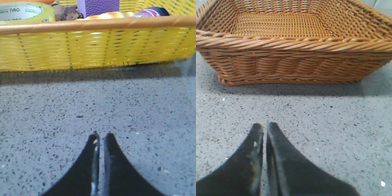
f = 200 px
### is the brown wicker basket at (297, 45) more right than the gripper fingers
Yes

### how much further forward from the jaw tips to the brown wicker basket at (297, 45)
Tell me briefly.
Estimated 8.0 cm.

